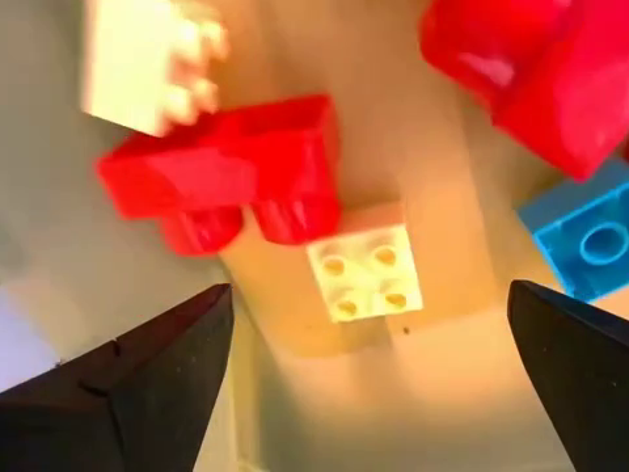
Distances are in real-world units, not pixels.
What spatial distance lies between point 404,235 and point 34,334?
175 millimetres

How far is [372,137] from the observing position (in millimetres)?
136

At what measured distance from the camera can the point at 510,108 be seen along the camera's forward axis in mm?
71

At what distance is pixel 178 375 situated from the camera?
7.8 cm

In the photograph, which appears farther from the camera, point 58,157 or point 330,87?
point 58,157

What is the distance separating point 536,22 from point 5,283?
214 mm

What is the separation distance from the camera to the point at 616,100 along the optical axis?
0.064 meters

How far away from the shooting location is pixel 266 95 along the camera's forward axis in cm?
13.5

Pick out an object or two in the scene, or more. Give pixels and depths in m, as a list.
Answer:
- cream block (364, 273): 0.138 m
- red block (228, 171): 0.115 m
- blue block (600, 236): 0.119 m

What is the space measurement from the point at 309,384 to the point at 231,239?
82mm

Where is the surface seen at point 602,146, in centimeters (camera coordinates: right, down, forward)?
(4.8, -1.5, 6.7)

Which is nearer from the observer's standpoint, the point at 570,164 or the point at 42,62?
the point at 570,164

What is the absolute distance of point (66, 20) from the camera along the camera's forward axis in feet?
0.442

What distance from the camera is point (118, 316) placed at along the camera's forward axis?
0.612ft

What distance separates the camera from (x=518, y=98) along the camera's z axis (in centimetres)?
7.0

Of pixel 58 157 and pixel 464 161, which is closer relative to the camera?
pixel 464 161

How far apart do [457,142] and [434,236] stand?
0.035 m

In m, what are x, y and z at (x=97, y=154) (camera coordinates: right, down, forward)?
(-0.076, -0.029, 0.154)
